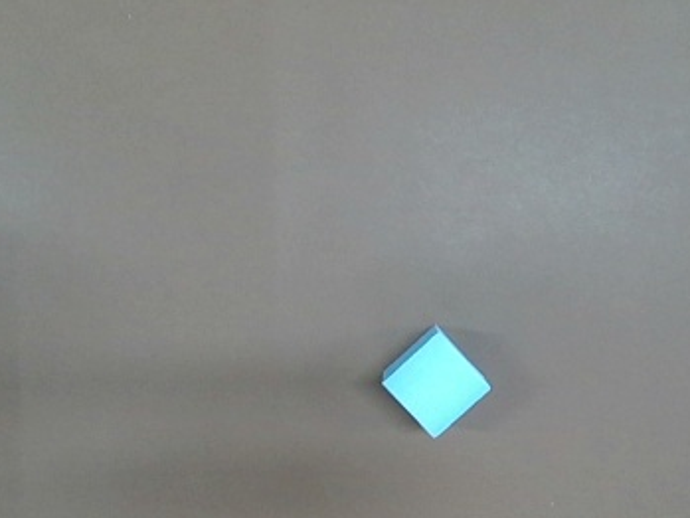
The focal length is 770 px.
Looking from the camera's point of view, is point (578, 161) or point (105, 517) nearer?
point (578, 161)

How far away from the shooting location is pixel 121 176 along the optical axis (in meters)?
0.66

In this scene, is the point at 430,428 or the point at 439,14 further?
the point at 439,14

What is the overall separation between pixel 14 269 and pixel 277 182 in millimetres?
237

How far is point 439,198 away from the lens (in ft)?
2.08

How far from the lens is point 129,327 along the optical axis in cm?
66.0

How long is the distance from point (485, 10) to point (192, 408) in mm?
407

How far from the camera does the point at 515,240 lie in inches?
24.76

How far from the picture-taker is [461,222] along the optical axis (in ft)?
2.08

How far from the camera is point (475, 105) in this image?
630 mm

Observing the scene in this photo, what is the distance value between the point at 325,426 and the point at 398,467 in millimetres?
72

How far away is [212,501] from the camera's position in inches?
25.85

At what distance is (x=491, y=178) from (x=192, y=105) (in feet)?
0.82

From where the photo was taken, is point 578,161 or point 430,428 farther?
point 578,161

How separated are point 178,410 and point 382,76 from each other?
0.33m

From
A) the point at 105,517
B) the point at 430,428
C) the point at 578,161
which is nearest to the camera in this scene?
the point at 430,428

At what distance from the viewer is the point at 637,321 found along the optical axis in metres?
0.62

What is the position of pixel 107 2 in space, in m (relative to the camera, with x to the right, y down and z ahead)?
(-0.191, -0.205, 0.656)

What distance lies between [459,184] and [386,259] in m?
0.09

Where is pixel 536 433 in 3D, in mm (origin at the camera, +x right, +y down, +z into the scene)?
(163, 148, 630)

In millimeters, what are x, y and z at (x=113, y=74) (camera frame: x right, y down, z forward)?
(-188, -149, 657)

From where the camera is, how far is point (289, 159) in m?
0.65

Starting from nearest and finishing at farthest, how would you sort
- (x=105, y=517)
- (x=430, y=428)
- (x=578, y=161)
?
(x=430, y=428) < (x=578, y=161) < (x=105, y=517)
